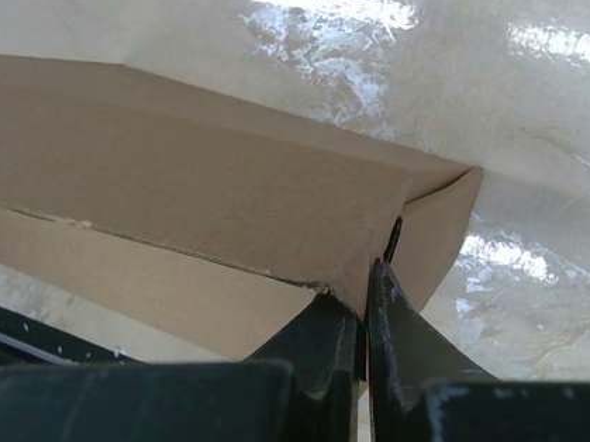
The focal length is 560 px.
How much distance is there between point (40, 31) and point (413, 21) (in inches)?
11.08

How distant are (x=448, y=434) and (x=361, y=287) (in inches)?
3.46

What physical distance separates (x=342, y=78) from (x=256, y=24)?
0.07 m

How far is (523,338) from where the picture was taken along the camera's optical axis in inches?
12.61

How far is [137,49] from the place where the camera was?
0.40 m

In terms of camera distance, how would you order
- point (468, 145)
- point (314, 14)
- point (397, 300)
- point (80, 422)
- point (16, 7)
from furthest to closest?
point (16, 7), point (314, 14), point (468, 145), point (397, 300), point (80, 422)

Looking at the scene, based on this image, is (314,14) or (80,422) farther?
(314,14)

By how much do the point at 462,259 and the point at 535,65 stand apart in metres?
0.12

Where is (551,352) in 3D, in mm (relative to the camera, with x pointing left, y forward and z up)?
(-152, 315, -79)

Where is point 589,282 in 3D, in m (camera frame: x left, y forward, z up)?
(-0.168, 0.298, -0.035)

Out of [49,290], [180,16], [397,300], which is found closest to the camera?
[397,300]

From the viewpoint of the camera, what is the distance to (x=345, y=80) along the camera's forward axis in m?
0.34

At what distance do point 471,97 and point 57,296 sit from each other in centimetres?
36.2

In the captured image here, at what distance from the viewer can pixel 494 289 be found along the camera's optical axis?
32.2 centimetres

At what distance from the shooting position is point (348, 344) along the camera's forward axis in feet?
0.30

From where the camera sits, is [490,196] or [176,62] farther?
[176,62]

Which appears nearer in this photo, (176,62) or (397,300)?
(397,300)

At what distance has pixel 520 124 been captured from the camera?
0.975ft

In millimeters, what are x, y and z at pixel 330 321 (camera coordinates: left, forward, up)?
(-6, 100, -18)

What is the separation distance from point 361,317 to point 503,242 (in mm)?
236

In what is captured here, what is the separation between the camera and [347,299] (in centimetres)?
11.1

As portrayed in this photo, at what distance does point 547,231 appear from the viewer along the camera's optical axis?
0.993 feet

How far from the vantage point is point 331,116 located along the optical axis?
0.34 m
